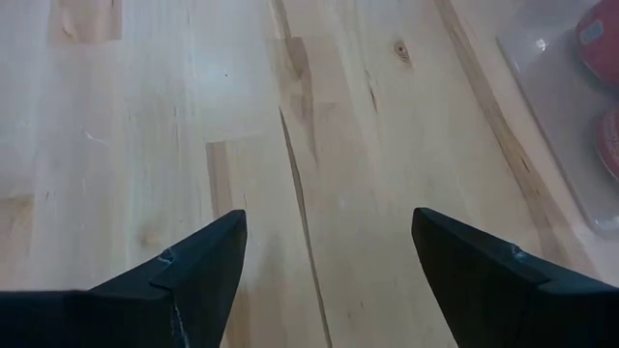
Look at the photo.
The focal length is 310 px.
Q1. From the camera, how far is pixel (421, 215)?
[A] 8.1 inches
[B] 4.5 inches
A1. [B] 4.5 inches

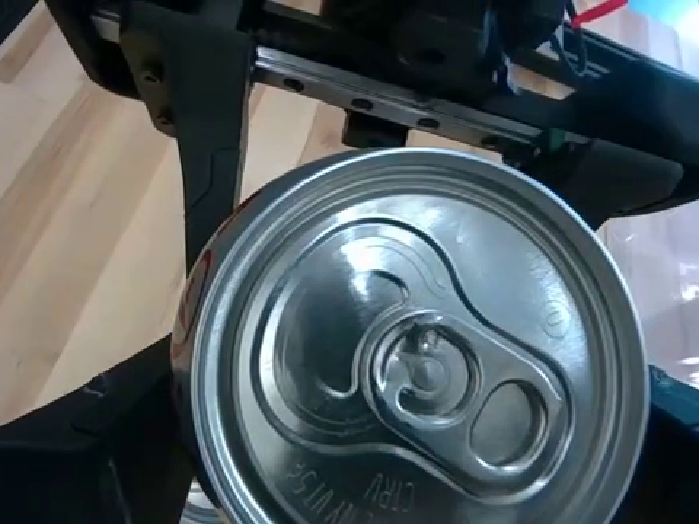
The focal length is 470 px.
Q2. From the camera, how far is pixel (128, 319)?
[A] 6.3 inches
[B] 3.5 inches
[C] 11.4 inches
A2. [C] 11.4 inches

